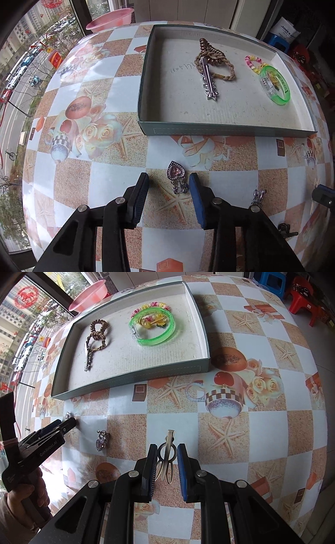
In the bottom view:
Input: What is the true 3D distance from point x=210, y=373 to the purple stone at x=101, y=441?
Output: Roughly 7.2 inches in a straight line.
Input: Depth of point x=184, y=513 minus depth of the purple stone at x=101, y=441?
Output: Around -1.6 inches, I think.
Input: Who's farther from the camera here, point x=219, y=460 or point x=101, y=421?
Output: The more distant is point x=101, y=421.
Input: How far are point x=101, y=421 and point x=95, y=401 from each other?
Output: Around 1.5 inches.
